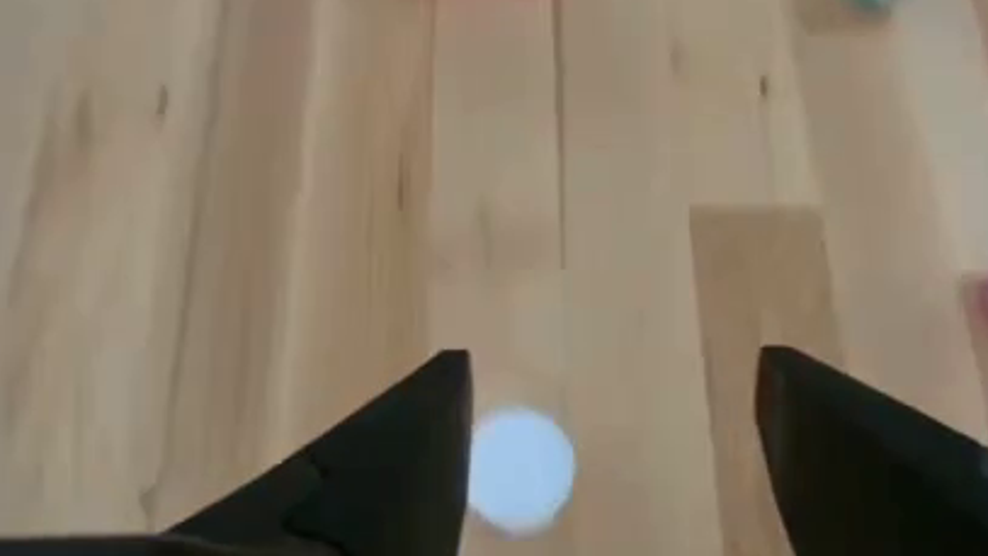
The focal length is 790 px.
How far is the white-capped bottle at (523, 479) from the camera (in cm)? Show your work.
True span ≈ 2.8 cm
Edge pixels: (523, 406), (523, 535)
Span in pixels = 535 - 406 = 129 px
Depth = focal length · true span / span in pixels = 790 · 2.8 / 129 = 17.1 cm
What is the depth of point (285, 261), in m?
0.253
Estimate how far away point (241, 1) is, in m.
0.290
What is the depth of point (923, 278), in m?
0.264
